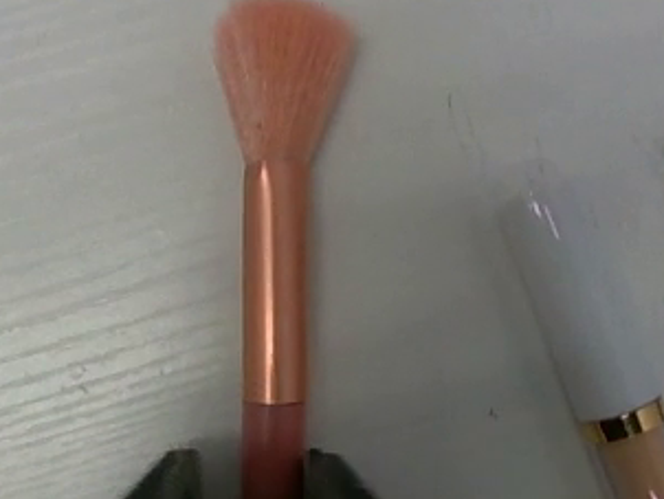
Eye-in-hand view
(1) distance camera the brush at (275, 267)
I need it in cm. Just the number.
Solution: 14.5
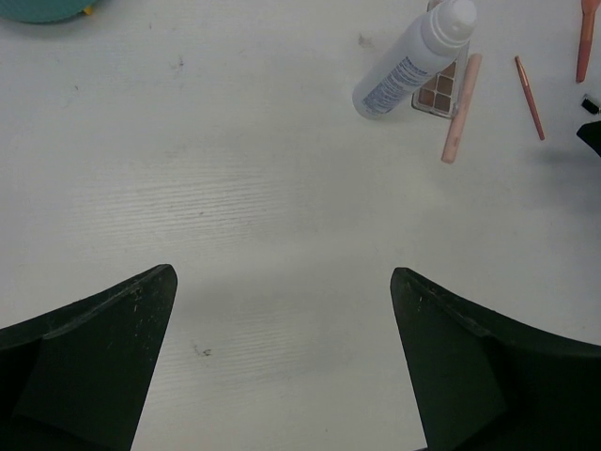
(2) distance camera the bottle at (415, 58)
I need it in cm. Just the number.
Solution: 27.4
